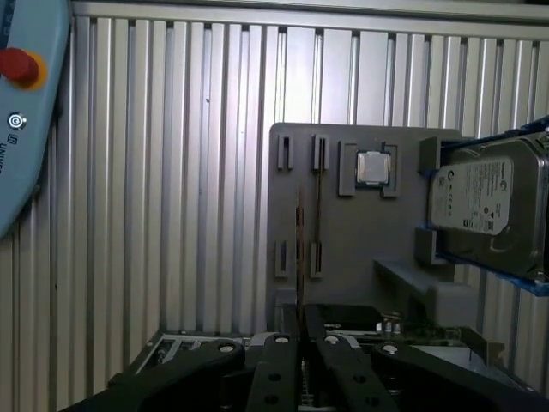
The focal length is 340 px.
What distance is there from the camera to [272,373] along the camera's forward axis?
0.094m

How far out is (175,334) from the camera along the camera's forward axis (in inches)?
14.39

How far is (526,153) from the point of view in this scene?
0.753 ft

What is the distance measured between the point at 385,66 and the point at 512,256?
0.749ft

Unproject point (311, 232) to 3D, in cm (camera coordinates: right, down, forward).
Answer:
(3.9, 2.3, 35.9)

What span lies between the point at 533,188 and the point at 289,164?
0.641 feet

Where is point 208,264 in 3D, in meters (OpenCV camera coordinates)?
(-0.072, 0.059, 0.367)

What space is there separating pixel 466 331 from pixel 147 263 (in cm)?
31.3

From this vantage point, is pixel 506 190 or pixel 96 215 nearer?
pixel 506 190

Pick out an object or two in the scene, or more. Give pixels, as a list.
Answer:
- ram [299, 249]

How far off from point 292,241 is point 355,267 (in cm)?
7.4

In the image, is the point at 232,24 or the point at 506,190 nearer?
the point at 506,190

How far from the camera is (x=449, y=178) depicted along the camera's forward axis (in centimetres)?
31.9

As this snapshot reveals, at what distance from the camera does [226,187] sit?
0.363 metres

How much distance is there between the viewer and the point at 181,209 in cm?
36.3

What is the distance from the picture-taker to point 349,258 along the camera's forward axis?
363 millimetres

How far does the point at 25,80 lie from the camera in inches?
12.22

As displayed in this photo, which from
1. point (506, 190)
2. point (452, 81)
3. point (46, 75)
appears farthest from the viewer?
point (452, 81)
